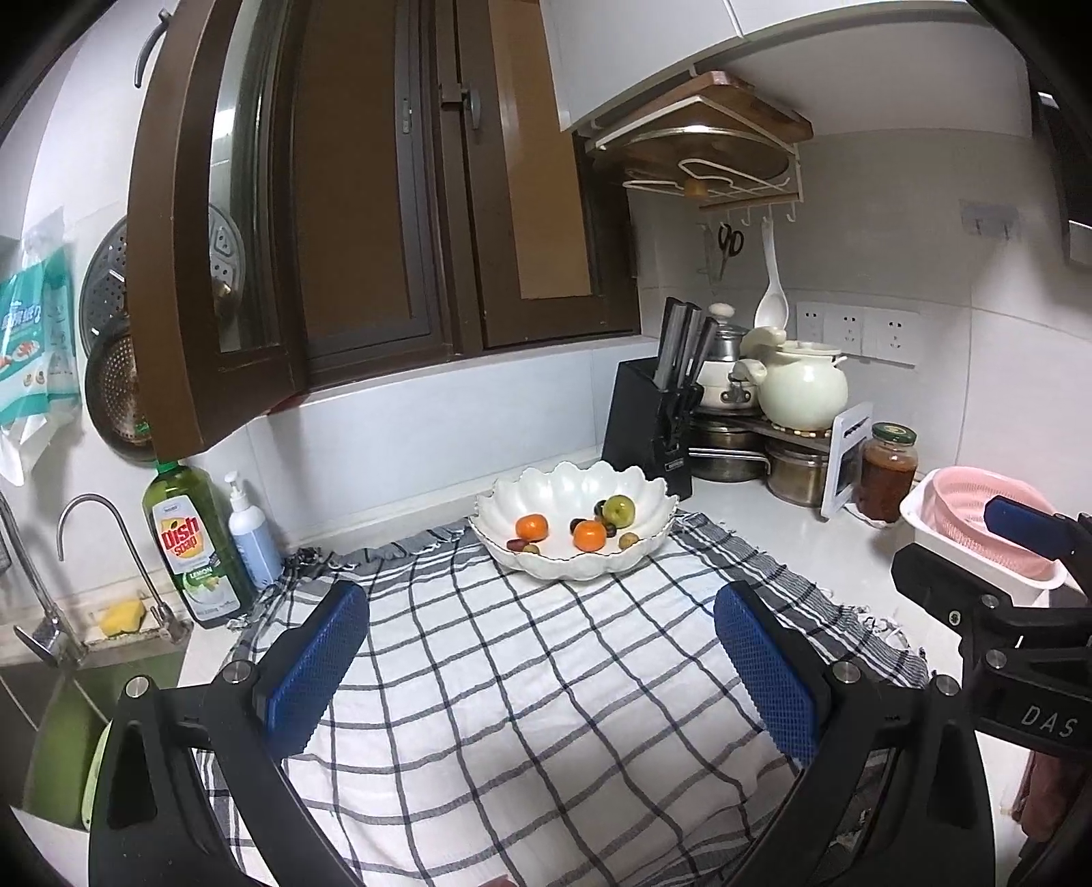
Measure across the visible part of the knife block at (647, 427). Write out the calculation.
Actual size ~ 19.2 cm
Edges: (647, 358), (647, 477)
Apparent size = 477 - 358 = 119 px
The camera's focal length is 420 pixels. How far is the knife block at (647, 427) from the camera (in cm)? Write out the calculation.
Distance = focal length * actual size / apparent size = 420 * 19.2 / 119 = 67.8 cm
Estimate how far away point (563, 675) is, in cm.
37.1
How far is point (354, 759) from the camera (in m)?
0.277
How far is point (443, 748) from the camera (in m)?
0.294
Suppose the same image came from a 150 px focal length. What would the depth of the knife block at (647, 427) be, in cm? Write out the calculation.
Distance = focal length * actual size / apparent size = 150 * 19.2 / 119 = 24.2 cm
